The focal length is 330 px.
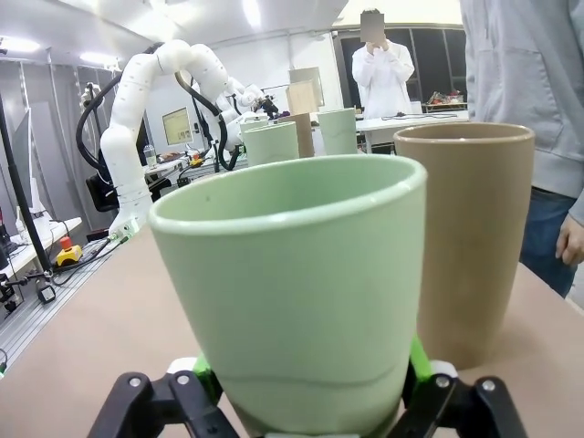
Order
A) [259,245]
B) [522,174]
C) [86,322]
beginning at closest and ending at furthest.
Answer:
1. [259,245]
2. [522,174]
3. [86,322]

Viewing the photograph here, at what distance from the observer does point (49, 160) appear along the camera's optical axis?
345.1 cm

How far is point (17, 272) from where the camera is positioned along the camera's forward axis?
30.26 inches

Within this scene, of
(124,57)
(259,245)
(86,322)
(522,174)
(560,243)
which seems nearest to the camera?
(259,245)

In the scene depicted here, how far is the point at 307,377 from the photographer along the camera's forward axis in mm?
71

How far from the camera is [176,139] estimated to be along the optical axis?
3.415 meters

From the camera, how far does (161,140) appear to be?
13.367 feet

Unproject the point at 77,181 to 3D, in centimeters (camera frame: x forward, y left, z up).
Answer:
(402.0, 313.3, 69.9)

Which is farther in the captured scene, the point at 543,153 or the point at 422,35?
the point at 422,35

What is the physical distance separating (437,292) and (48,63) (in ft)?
16.751

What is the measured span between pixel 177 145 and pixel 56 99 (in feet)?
7.044

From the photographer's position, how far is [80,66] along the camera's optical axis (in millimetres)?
3891

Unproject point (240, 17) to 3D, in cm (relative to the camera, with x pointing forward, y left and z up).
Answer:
(420.0, 78.4, 320.0)

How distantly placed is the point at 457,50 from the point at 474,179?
6736 millimetres

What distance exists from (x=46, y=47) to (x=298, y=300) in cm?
480.2

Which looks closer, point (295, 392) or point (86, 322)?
point (295, 392)

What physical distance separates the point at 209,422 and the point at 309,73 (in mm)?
5704

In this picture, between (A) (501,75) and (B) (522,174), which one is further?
(A) (501,75)

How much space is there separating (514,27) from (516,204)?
0.543 metres

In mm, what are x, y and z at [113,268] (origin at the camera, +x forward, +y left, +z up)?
(500, 305, -68)

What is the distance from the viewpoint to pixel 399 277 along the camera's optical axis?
0.222 feet

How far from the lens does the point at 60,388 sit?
0.232 m

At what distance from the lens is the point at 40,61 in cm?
300.0
